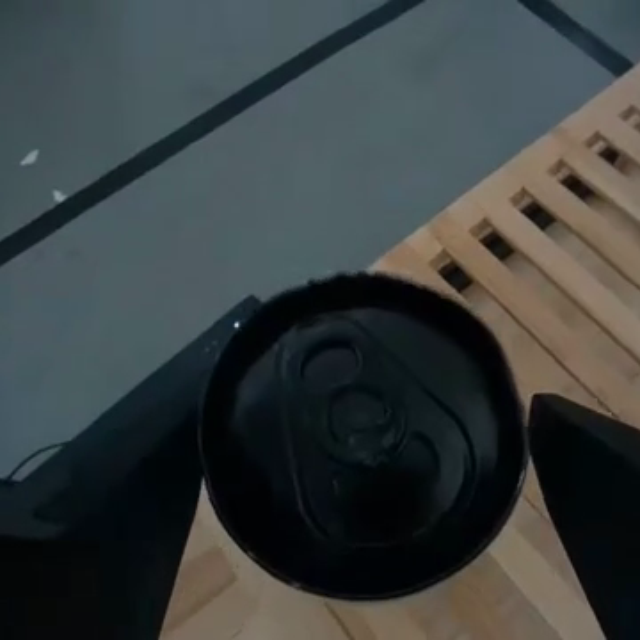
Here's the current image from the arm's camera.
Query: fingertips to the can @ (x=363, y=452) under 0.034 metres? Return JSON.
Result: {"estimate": true}
